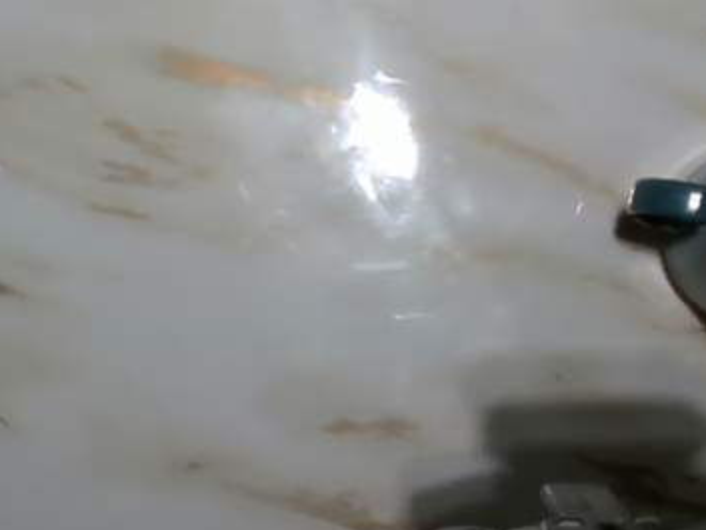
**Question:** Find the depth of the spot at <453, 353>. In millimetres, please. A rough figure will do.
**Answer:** 427mm

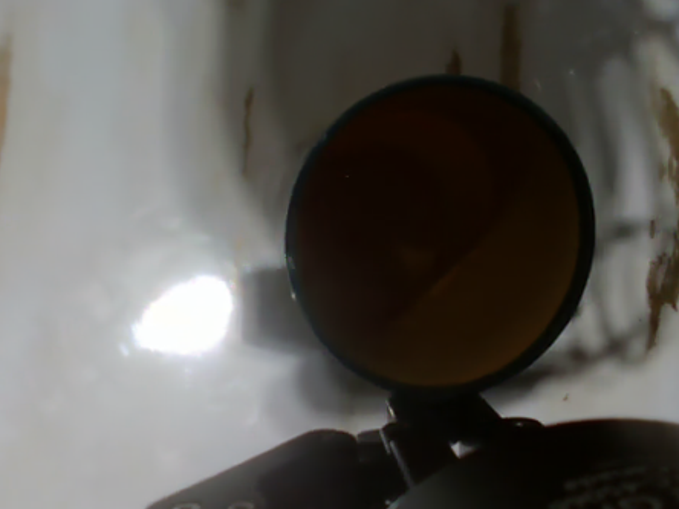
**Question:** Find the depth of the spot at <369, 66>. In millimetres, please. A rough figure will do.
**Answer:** 276mm

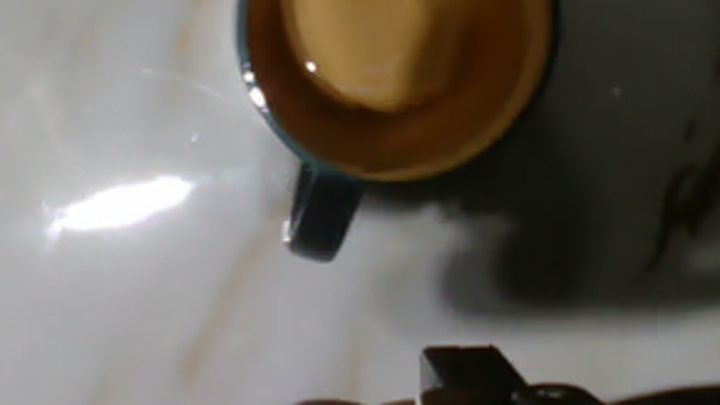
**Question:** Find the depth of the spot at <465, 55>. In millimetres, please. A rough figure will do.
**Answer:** 374mm

